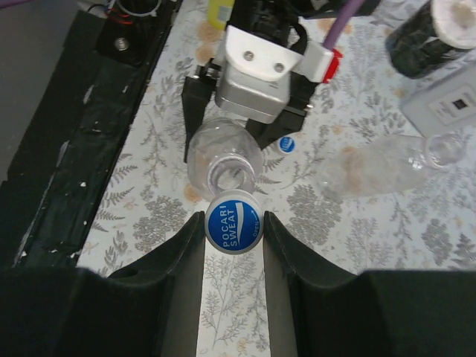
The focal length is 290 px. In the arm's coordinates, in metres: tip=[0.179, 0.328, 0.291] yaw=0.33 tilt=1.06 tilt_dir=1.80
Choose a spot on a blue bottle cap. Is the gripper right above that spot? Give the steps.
Blue bottle cap: at (233, 217)
Where the gripper would land: (235, 219)
Error right in the image ~ -0.003 m
Error up in the image ~ 0.000 m
Image right, in the arm's axes = (cos(yaw), sin(yaw)) = (cos(0.33), sin(0.33)) = (0.946, 0.324)
Image up, in the arm's axes = (-sin(yaw), cos(yaw)) = (-0.324, 0.946)
Move = error right * image right + error up * image up = -0.003 * (0.946, 0.324) + 0.000 * (-0.324, 0.946) = (-0.003, -0.001) m
Target = tip + move = (0.179, 0.328) + (-0.003, -0.001) = (0.176, 0.327) m
Length of the move = sqrt((-0.003)**2 + (-0.001)**2) = 0.003 m
Lined up (within 0.02 m)? 0.003 < 0.02, so yes
